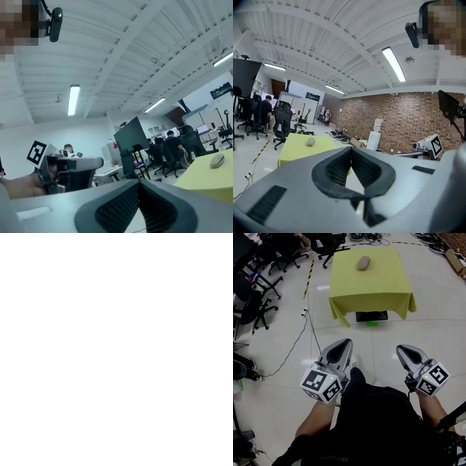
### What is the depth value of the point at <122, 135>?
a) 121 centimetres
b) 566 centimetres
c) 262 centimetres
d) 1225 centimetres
c)

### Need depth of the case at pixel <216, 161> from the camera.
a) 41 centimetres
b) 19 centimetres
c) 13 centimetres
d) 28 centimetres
a)

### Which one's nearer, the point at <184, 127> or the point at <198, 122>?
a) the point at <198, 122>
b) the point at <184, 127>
b)

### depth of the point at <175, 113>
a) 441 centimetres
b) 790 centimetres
a)

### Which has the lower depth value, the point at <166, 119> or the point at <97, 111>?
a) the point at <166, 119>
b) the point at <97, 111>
b)

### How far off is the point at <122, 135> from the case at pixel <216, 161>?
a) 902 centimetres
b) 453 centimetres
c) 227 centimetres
c)

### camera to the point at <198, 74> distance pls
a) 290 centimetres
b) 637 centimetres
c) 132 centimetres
a)

